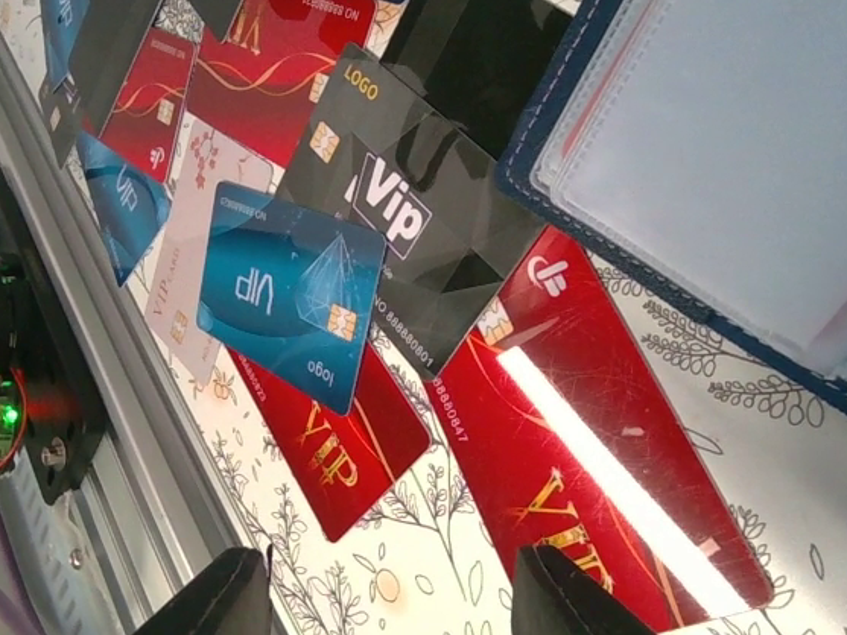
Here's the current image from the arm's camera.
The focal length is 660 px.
> Sorting by position in the frame with the lowest in the image listed first, which of the red card near 590,483 or the black VIP card near 390,169 comes first?
The red card
> Using pixel coordinates with the origin at the top-left corner, does the black VIP card near 390,169 have a smaller x value than the red card near 590,483?
Yes
> Scanning the photo from its right edge to its left, does the centre come after or before the blue card near 291,260?
Before
> Which way would you flick the blue card near 291,260, left or right from the camera's view, to widen its gap to the red card near 590,483?
Left
